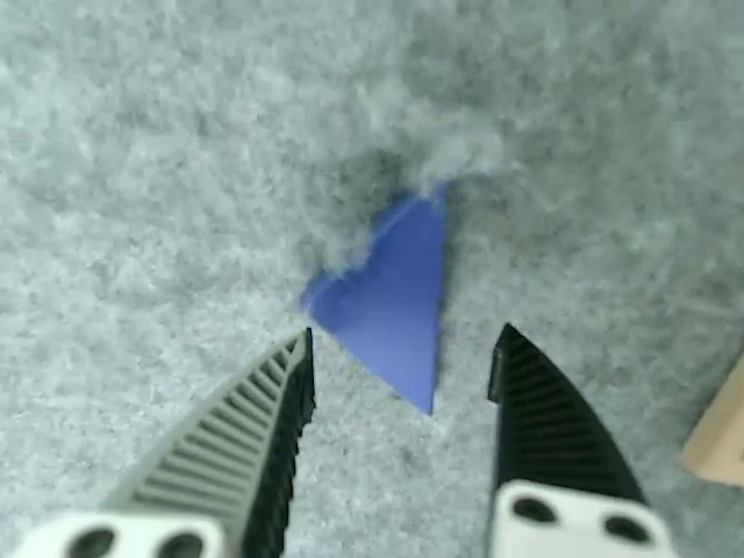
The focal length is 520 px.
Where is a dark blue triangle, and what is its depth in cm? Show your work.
Location: (392, 303)
Opposite edges: (307, 288), (442, 298)
Size in the image = √((442 - 307)² + (298 - 288)²) = 135 px
Real size ≈ 3.3 cm
Distance from the camera = focal length · real size / size in the image = 520 · 3.3 / 135 = 12.7 cm
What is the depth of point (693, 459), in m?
0.149
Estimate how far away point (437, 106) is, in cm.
11.1
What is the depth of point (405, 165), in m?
0.116
